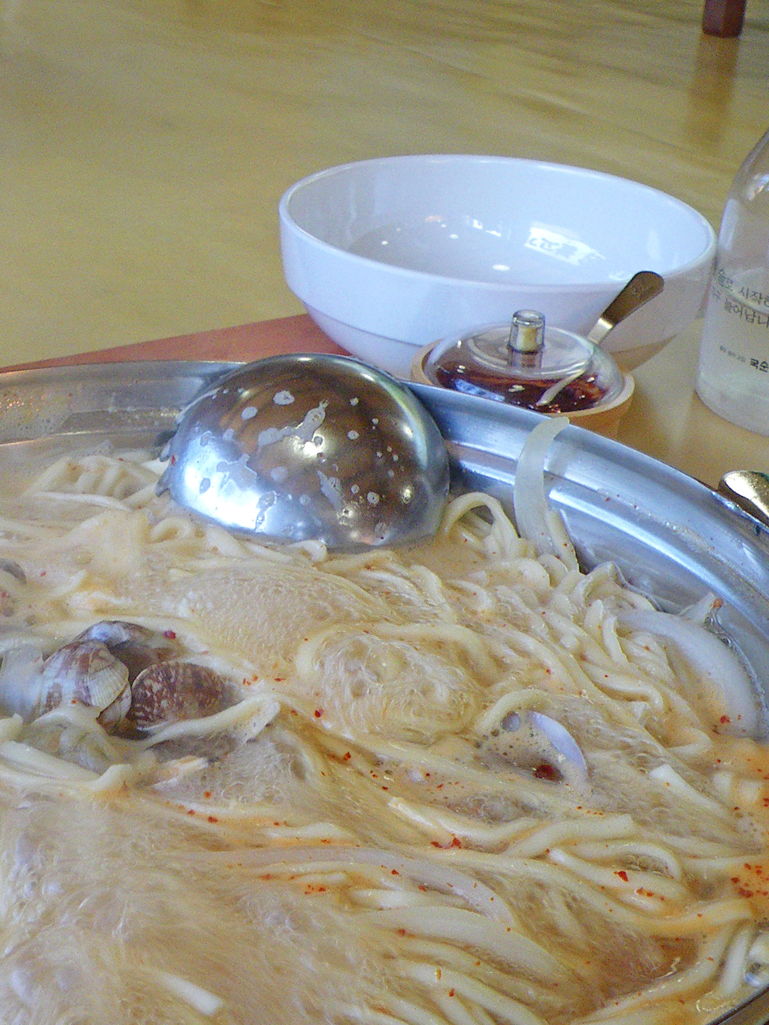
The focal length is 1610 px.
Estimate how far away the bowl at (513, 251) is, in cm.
73.4
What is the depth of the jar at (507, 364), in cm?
62.5
